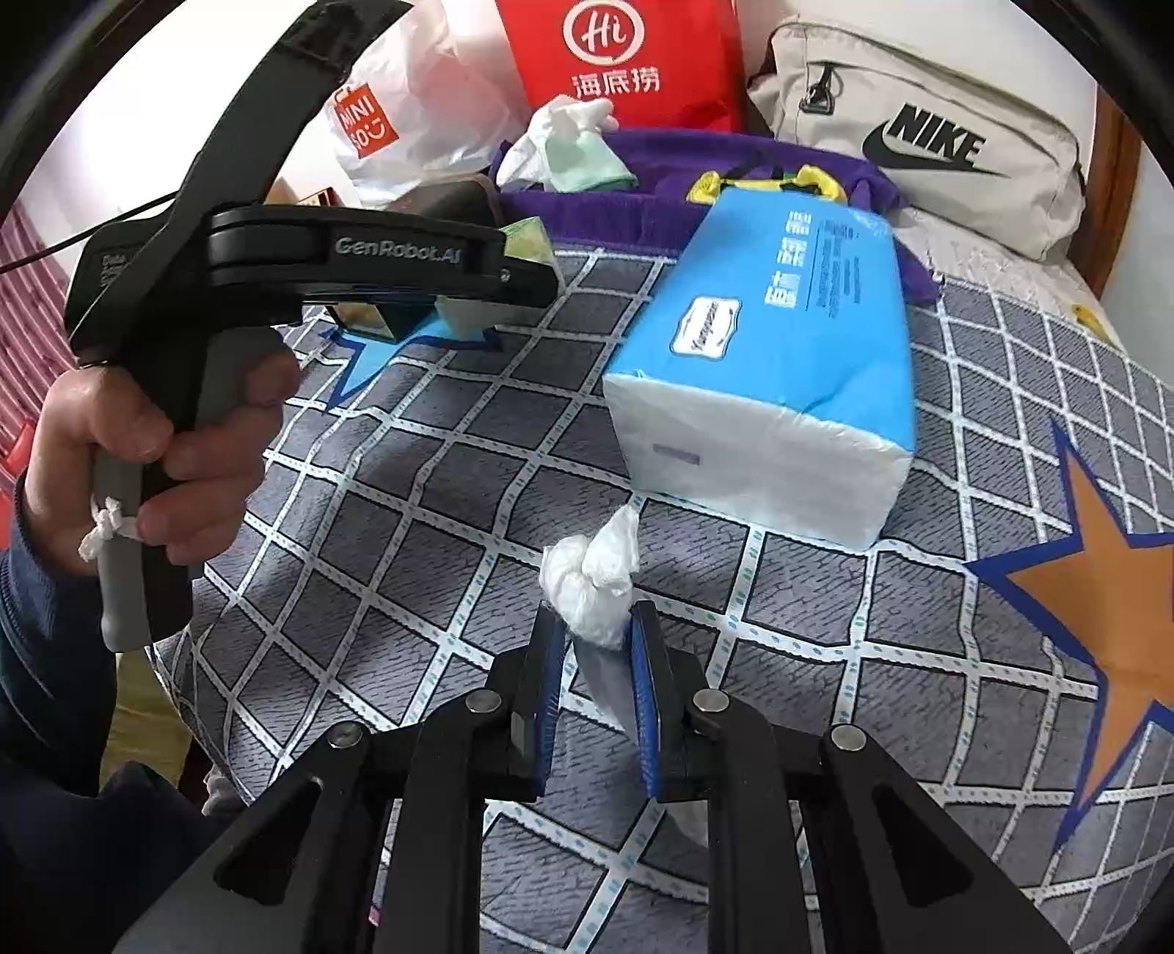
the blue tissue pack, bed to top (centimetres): 5.9
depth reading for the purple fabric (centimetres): 22.7
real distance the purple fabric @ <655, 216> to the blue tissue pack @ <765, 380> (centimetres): 18.1
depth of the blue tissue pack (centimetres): 10.7
